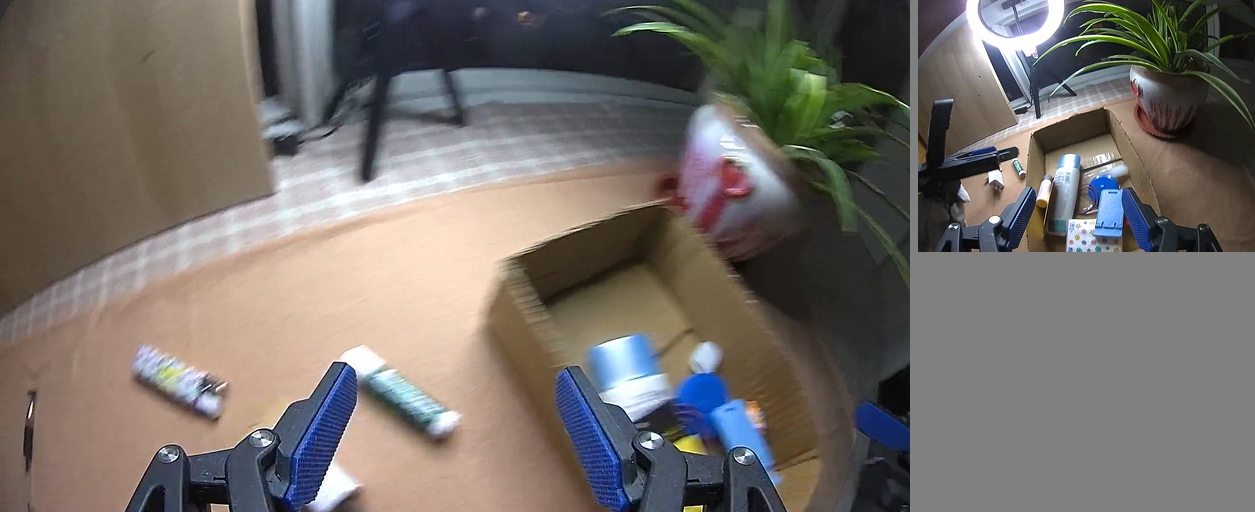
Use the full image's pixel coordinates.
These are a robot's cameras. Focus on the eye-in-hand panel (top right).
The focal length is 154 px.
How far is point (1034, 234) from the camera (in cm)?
18.8
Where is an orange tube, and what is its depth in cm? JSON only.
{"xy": [1044, 190], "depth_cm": 24.3}
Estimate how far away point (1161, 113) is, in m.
0.236
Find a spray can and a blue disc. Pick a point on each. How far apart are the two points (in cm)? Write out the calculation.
Spray can: at (1065, 188), depth ≈ 24.1 cm
Blue disc: at (1102, 183), depth ≈ 24.3 cm
Difference in the image plane ≈ 6.1 cm
Depth difference = 24.3 - 24.1 = 0.2 cm
Distance = √(difference in the image plane² + depth difference²) = √(6.1² + 0.2²) = 6.1 cm
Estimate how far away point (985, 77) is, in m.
0.381
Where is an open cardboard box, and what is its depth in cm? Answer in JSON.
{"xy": [1037, 146], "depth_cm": 32.4}
